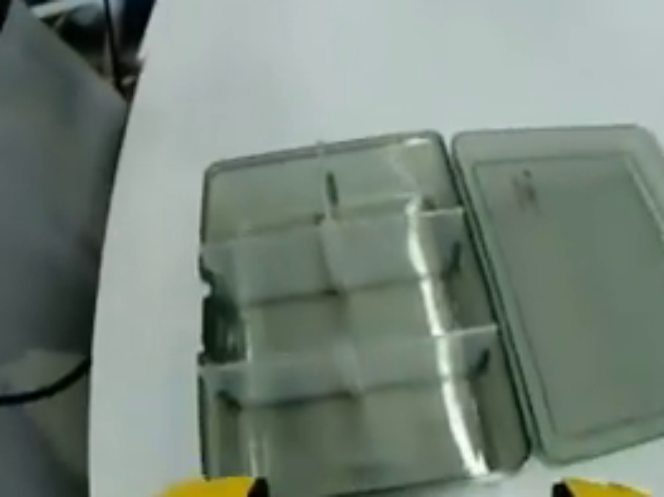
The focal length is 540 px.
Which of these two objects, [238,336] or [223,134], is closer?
[238,336]

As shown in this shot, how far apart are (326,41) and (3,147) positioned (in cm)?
23.2

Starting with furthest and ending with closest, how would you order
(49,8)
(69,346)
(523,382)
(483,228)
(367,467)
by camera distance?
(49,8) > (69,346) > (483,228) > (367,467) > (523,382)

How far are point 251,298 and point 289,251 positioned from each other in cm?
4.3

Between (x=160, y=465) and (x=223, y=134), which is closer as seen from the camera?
(x=160, y=465)

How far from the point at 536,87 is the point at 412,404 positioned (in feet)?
0.73

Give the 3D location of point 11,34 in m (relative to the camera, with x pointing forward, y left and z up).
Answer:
(0.274, 0.207, 0.131)

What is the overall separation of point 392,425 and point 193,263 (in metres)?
0.13

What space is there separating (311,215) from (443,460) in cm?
14.1

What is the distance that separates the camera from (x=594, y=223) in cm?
23.0

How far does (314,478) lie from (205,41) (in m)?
0.33

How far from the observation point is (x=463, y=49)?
1.136ft

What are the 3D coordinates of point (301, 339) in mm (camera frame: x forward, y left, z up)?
(244, 14, -42)

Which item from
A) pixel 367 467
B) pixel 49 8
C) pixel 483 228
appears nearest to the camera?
pixel 367 467

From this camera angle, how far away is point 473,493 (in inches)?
7.70

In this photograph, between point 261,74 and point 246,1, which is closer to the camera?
point 261,74

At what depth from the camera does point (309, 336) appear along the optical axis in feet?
0.80

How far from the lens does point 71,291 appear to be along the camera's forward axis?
28.1cm

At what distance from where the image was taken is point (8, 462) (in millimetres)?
199

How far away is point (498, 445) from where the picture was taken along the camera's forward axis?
0.20 m

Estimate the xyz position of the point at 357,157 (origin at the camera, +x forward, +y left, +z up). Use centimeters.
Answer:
(25.1, -1.2, 4.3)

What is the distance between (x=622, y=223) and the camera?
0.752 feet

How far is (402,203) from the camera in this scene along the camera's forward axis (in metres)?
0.28
